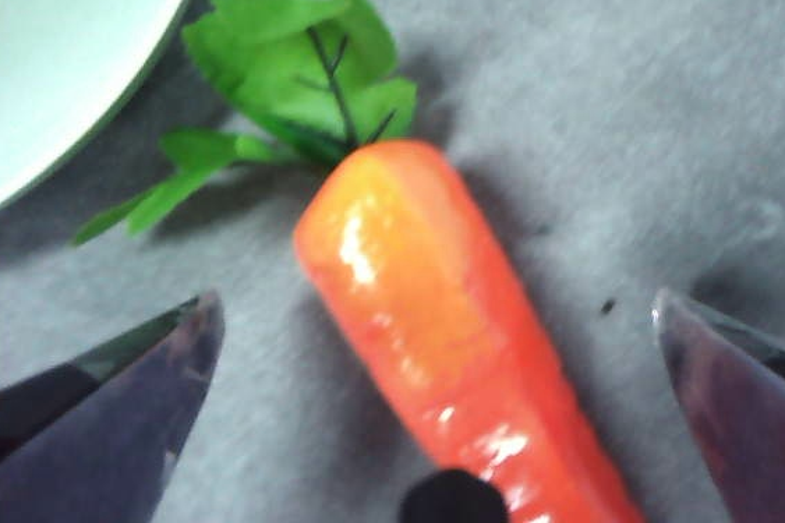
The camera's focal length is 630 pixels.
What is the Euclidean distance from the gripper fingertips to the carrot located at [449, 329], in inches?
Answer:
0.4 inches
